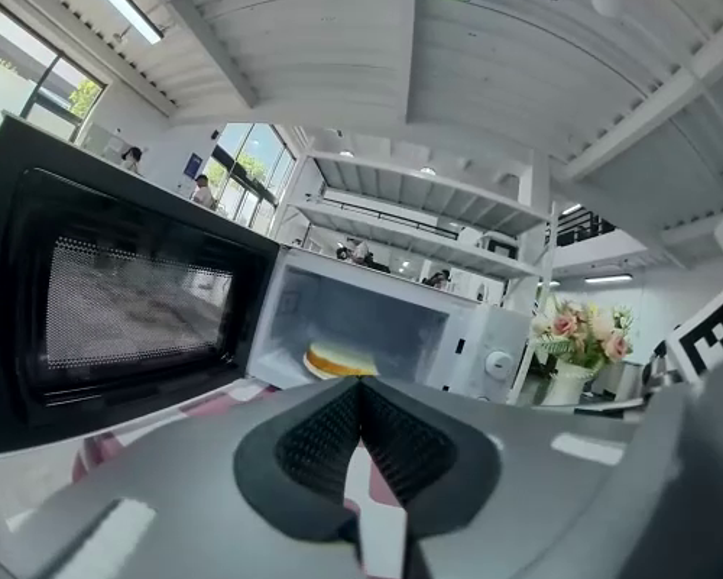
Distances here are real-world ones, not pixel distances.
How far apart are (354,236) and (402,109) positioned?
1.338 metres

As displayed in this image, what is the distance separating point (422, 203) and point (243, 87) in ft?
8.318

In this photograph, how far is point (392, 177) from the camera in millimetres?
1506

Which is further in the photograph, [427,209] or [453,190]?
[427,209]

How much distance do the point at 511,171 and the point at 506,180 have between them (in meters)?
1.893

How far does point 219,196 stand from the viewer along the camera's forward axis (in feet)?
12.472

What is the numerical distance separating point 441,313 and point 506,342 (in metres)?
0.107

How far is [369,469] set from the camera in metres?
0.242

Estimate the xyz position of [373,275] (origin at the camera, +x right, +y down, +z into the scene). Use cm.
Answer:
(1.9, -2.1, 33.5)

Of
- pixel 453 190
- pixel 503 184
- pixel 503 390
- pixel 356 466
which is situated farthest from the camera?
pixel 503 184

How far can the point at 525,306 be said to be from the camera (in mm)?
1493

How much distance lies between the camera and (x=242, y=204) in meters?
4.266

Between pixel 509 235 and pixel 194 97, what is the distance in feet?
14.794

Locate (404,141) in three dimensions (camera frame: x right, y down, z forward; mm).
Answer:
(436, -1502, 1919)

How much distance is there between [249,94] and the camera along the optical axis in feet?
6.310

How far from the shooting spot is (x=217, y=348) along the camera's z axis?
0.922 ft

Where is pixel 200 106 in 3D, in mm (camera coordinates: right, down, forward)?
(-2440, -2680, 2175)

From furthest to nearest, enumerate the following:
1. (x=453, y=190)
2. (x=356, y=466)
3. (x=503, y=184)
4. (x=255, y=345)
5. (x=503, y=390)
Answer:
(x=503, y=184) > (x=453, y=190) > (x=255, y=345) > (x=503, y=390) > (x=356, y=466)

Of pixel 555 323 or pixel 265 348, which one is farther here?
pixel 265 348

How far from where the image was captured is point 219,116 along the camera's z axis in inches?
87.05

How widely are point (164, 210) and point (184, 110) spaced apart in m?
4.347

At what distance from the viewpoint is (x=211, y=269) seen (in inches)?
9.26
